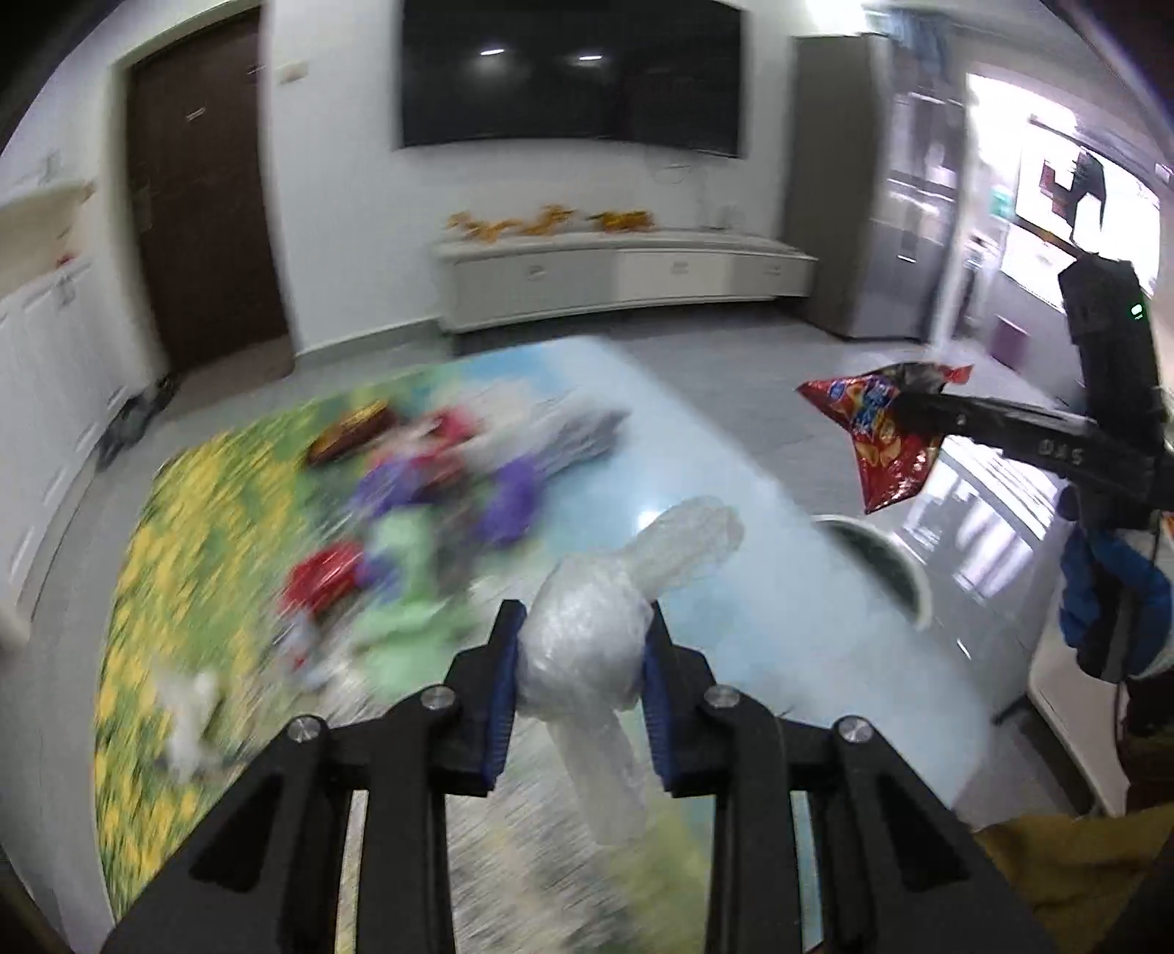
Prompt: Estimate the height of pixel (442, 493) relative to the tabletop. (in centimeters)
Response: Measured up from the tabletop, pixel (442, 493) is at 2.3 centimeters.

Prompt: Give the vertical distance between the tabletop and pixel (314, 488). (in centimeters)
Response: Pixel (314, 488) is 0.0 centimeters above the tabletop.

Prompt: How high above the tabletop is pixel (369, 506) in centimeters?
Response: Measured up from the tabletop, pixel (369, 506) is at 2.6 centimeters.

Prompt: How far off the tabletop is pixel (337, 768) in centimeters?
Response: Measured up from the tabletop, pixel (337, 768) is at 14.4 centimeters.

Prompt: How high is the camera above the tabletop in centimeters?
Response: The lens's height over the tabletop is 22.5 centimeters.

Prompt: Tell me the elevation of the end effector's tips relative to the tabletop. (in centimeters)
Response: The fingertips are 11.1 centimeters off the tabletop.

